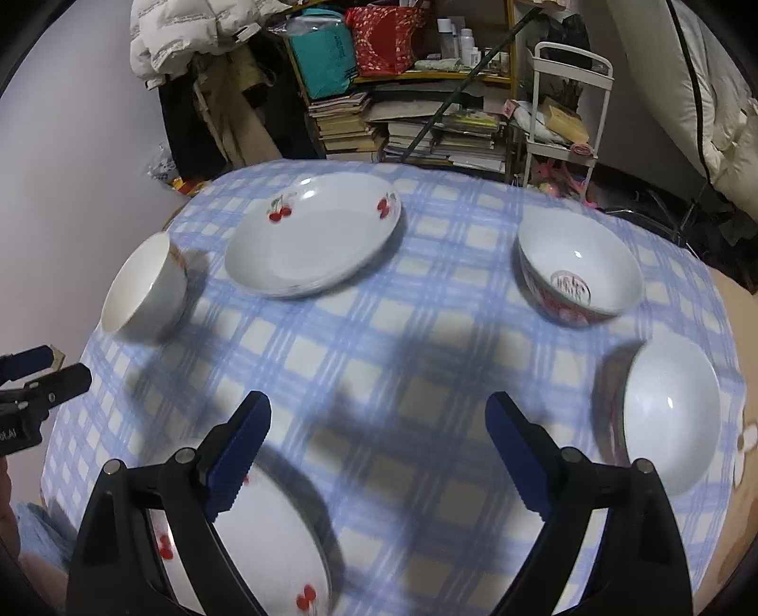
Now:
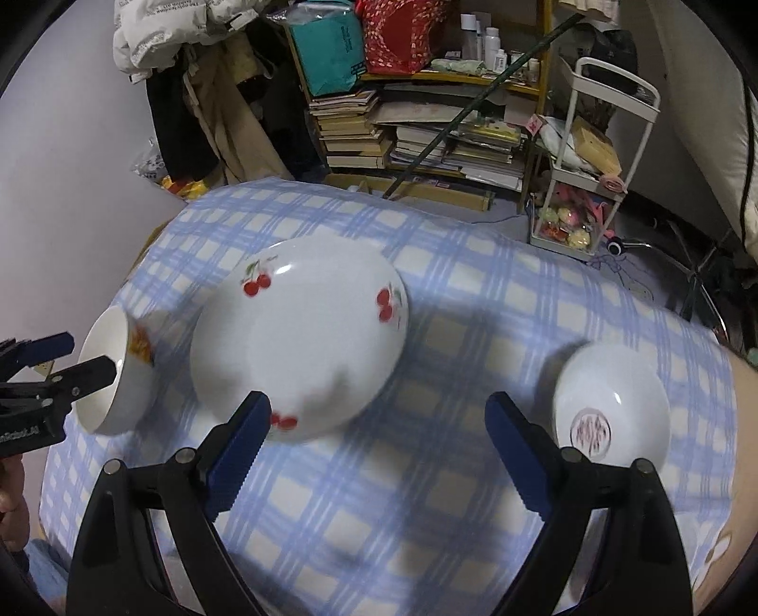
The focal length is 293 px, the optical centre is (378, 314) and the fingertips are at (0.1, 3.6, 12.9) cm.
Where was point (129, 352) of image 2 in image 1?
[169, 258]
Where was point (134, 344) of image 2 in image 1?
[175, 251]
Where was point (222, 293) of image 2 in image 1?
[250, 221]
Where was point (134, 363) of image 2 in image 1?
[171, 270]
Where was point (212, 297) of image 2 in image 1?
[241, 226]
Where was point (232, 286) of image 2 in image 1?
[259, 216]
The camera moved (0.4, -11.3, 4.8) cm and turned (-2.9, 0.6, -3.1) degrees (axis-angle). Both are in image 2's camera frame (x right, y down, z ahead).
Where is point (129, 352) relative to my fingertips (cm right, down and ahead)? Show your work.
In image 1: (169, 258)
Lens distortion: too large to triangulate
Depth ~ 17.9 cm
Right of the camera ~ -21.0 cm
Down from the camera ~ 3.2 cm
From the fingertips = (right, down, depth) - fingertips = (-21.0, 3.2, 17.9) - (0.1, 3.6, 12.9) = (-21.1, -0.4, 5.0) cm
Between the fingers? no
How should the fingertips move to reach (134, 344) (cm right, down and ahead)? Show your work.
In image 1: (175, 251)
Lens distortion: too large to triangulate
Depth ~ 18.9 cm
Right of the camera ~ -21.2 cm
Down from the camera ~ 2.6 cm
From the fingertips = (right, down, depth) - fingertips = (-21.2, 2.6, 18.9) - (0.1, 3.6, 12.9) = (-21.3, -1.0, 6.0) cm
Between the fingers? no
